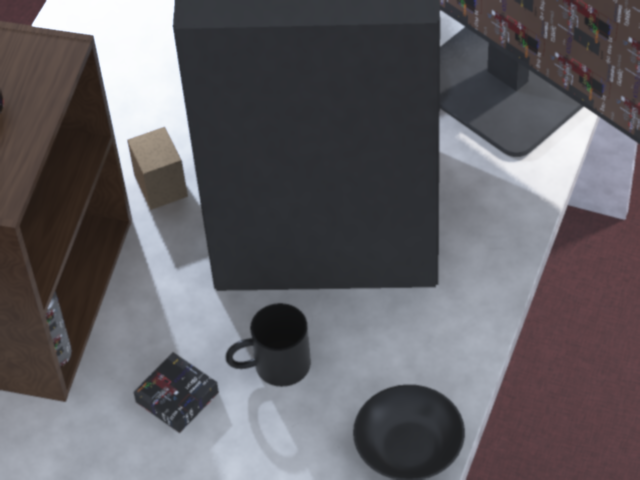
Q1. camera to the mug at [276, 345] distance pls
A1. Roughly 2.43 m from the viewpoint.

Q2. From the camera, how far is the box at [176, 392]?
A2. It's roughly 2.36 m from the lens.

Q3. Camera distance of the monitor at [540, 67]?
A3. It's about 2.55 m away.

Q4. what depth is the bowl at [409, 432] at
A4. 2.34 m from the camera.

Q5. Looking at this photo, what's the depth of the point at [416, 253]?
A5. Estimated at 2.41 m.

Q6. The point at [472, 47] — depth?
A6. About 2.71 m from the camera.

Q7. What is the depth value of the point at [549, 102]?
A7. 2.64 m or so.

